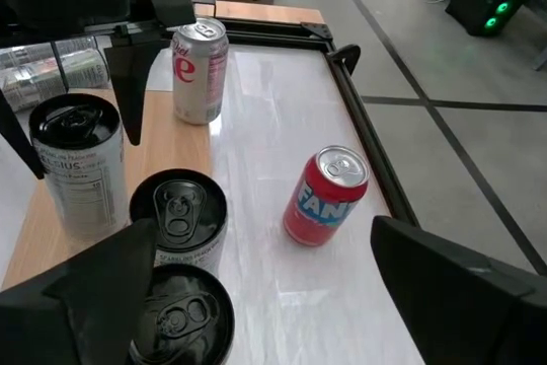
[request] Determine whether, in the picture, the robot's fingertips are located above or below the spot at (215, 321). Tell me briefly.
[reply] In the picture, the robot's fingertips are above the spot at (215, 321).
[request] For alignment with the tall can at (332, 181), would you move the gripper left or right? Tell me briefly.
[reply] Going by the photo, right.
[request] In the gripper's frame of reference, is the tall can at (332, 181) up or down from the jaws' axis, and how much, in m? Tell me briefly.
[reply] You'd move 0.05 m down.
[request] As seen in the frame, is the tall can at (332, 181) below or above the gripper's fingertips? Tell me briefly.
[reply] The tall can at (332, 181) appears above the gripper's fingertips in the frame.
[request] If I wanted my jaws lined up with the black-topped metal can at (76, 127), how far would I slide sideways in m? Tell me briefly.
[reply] Roughly 0.11 m left.
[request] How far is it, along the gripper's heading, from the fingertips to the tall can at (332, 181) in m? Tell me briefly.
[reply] About 0.20 m, forward only.
